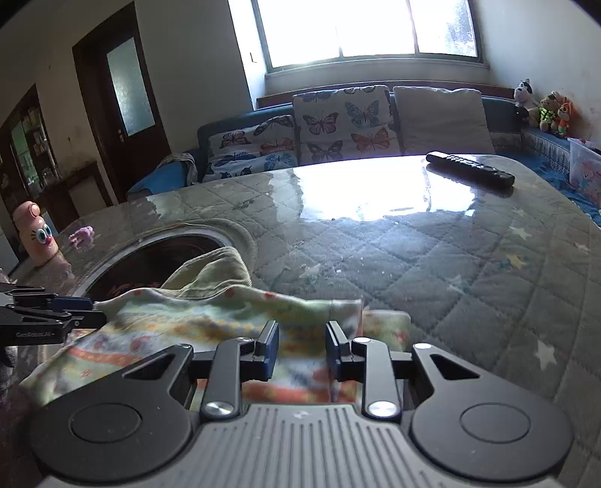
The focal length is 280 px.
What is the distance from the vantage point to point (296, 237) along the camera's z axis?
1.026 ft

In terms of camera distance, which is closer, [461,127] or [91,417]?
[91,417]

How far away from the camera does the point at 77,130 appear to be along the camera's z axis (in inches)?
74.46

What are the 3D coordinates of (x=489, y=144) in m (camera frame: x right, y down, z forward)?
(1.159, -0.709, 1.313)

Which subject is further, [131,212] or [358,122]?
[358,122]

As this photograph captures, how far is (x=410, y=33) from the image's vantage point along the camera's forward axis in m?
1.756

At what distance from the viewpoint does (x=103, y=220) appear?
57.0 cm

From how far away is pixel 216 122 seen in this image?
1747mm

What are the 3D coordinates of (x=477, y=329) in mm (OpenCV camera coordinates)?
(126, 49, 166)

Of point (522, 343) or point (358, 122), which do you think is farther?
point (358, 122)

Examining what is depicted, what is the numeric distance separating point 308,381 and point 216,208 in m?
0.356

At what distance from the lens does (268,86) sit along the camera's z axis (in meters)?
2.132

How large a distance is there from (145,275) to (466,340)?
0.348 metres

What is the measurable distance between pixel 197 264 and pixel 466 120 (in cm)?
174.9

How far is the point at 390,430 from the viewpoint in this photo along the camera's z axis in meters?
0.047

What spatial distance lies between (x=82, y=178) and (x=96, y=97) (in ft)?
2.781

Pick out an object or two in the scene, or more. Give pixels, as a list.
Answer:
- pink figurine (35, 235)

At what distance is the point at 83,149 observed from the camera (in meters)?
2.010
